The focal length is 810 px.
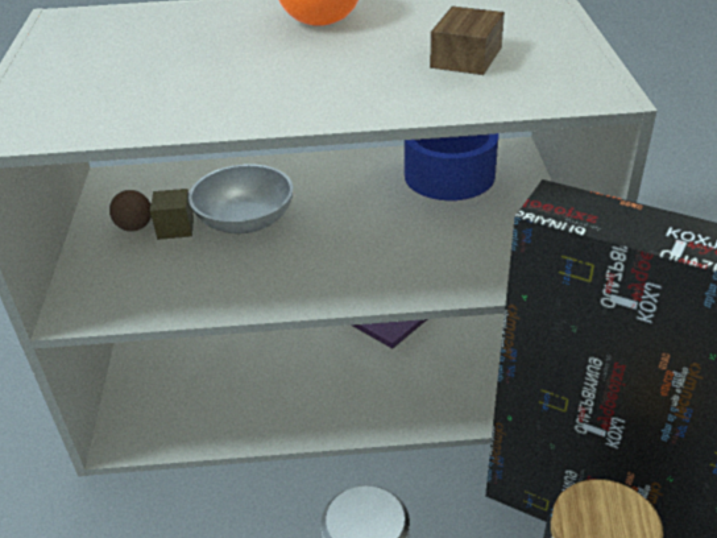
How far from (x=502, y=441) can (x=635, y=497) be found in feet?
0.454

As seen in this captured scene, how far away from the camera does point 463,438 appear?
791mm

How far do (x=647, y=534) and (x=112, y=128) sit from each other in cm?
47.2

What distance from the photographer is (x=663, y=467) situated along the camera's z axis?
61.1 centimetres

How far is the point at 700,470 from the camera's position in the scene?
1.947ft

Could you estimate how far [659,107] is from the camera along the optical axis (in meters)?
1.319

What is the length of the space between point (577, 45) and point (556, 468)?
34.8 centimetres

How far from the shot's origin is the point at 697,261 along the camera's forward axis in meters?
0.505

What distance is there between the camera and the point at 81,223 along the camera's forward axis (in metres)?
0.806

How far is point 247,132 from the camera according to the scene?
58.1cm

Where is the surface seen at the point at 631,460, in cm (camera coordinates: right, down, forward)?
(21.2, 14.9, 62.4)

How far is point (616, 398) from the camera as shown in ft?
1.958

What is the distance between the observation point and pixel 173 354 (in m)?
0.902

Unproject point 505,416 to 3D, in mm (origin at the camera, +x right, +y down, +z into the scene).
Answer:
(122, 122, 669)

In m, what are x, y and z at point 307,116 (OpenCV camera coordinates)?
(-0.037, -0.109, 0.595)
